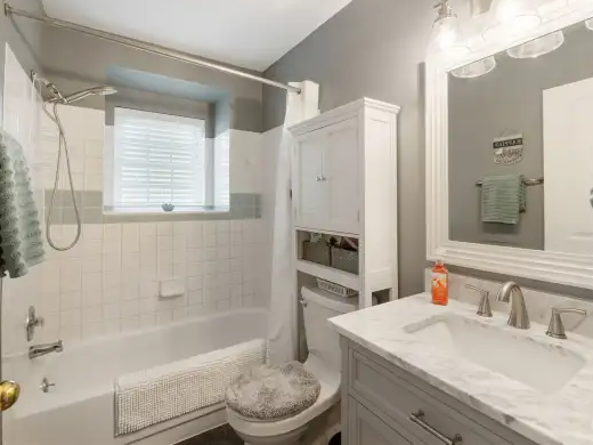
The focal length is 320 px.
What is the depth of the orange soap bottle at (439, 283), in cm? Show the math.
Endpoints: (439, 260), (439, 305)
True size ~ 17.1 cm
Apparent size = 305 - 260 = 45 px
Depth = focal length * true size / apparent size = 320 * 17.1 / 45 = 121.6 cm
